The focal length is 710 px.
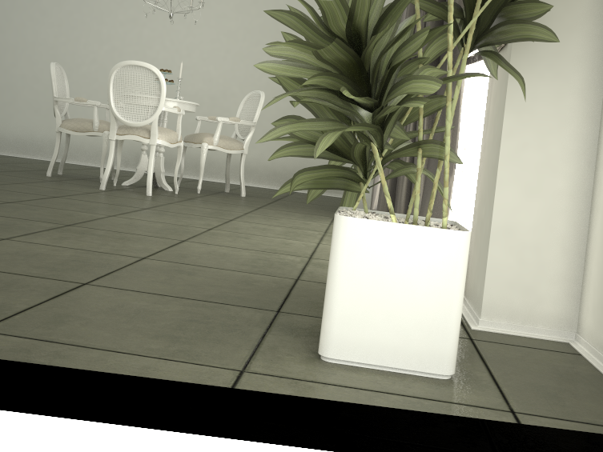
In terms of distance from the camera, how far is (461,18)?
203 cm

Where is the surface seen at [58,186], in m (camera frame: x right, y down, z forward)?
(-1.92, -0.32, 5.59)

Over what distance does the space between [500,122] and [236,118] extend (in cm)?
454

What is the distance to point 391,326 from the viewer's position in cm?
172

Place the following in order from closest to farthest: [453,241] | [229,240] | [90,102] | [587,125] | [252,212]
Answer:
1. [453,241]
2. [587,125]
3. [229,240]
4. [252,212]
5. [90,102]

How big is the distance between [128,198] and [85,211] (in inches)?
46.0

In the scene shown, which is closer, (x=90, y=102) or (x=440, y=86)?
(x=440, y=86)

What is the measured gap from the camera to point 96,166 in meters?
8.96

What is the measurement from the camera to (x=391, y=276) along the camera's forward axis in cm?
171

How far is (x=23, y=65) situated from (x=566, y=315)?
328 inches

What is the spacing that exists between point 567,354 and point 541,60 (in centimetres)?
91

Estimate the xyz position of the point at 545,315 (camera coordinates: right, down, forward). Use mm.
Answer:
(778, 283, 2305)

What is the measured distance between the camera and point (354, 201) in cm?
212

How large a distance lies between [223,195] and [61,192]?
187cm

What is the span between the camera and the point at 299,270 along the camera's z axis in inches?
119

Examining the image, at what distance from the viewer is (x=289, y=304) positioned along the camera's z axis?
2.33 meters

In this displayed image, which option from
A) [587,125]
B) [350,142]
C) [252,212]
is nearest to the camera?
[350,142]

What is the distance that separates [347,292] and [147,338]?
0.50 m

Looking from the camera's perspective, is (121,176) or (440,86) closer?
(440,86)

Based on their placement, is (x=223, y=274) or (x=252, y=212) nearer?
(x=223, y=274)

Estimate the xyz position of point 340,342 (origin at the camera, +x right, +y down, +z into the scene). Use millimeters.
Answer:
(94, 275, 1736)

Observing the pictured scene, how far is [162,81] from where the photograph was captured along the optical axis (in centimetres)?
552

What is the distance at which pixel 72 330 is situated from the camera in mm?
1747
